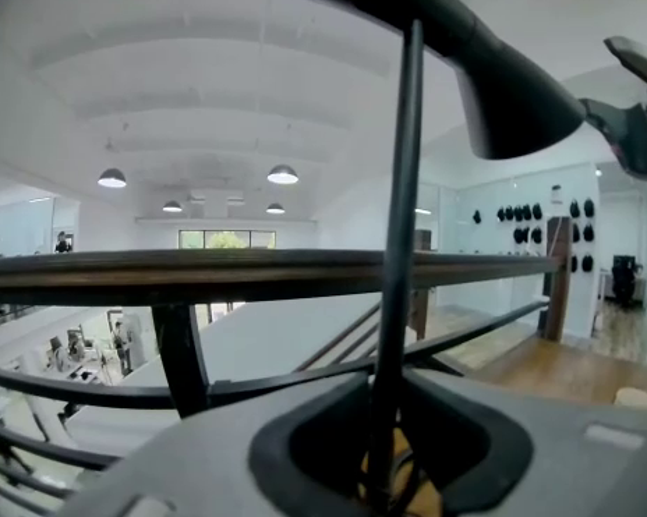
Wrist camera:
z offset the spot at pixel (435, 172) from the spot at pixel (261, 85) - 2.6 feet.
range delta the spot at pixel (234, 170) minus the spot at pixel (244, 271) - 18.4 feet.
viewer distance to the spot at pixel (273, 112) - 12.9 feet.
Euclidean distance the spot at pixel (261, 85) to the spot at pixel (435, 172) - 12.8 feet.
